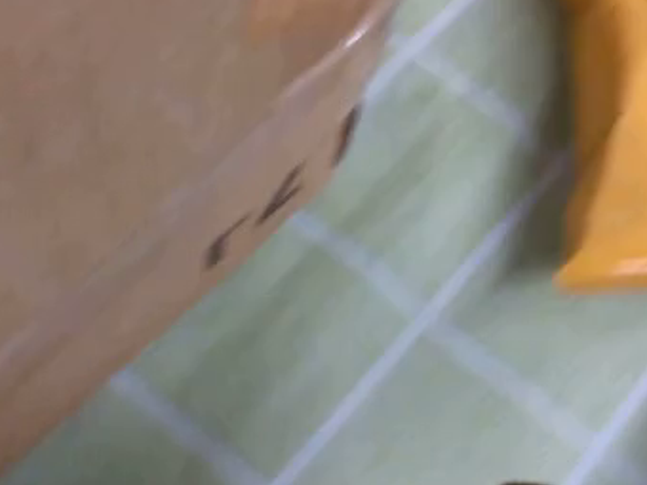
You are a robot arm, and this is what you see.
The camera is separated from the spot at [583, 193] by 26.9 centimeters.
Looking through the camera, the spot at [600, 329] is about 26.0 centimeters away.
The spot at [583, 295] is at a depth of 26.3 centimeters.
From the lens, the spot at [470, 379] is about 24.6 centimeters away.
